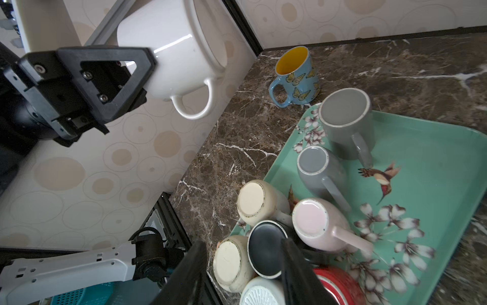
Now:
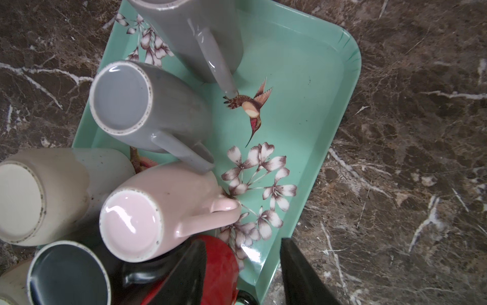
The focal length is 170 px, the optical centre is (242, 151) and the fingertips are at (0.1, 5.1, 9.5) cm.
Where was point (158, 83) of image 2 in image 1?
[330, 155]
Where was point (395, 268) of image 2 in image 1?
out of view
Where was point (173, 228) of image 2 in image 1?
[331, 227]
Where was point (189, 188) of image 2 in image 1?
[338, 213]
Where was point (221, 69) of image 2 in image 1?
[363, 151]
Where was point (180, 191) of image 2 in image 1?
[334, 211]
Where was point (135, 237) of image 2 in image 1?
[311, 224]
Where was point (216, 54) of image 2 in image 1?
[362, 143]
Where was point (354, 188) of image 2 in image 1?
out of view
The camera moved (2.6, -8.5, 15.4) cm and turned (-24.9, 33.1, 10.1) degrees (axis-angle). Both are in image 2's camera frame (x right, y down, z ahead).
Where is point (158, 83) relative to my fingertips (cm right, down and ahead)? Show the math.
In image 1: (330, 155)
Lens distortion: small
Without the rotation = (330, 155) rotated by (24.9, -33.1, -10.1) degrees = (220, 72)
Disparity in x = 220 − 158 = 62 px
Pixels from centre = 220 − 242 = -22 px
Depth = (focal length × move right − pixels from centre × move ahead) ÷ disparity = (170 × 2.6 − (-22) × 15.4) ÷ 62 = (442 − (-338.8)) ÷ 62 = 780.8 ÷ 62 = 12.6 cm
Right of the camera ≈ -6.2 cm
Down from the camera ≈ -4.7 cm
Offset = (right, down, depth) − fingertips = (-6.2, -4.7, 12.6) − (0.1, 5.1, 9.5) = (-6.3, -9.8, 3.1) cm
Is that point where the fingertips would close? no
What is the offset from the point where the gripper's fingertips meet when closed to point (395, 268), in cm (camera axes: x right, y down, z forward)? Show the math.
In image 1: out of view, so can't triangulate
Depth ≈ 20.7 cm
Right of the camera ≈ 18.6 cm
Down from the camera ≈ 13.2 cm
Offset = (right, down, depth) − fingertips = (18.6, 13.2, 20.7) − (0.1, 5.1, 9.5) = (18.5, 8.1, 11.2) cm
Is that point where the fingertips would close? no
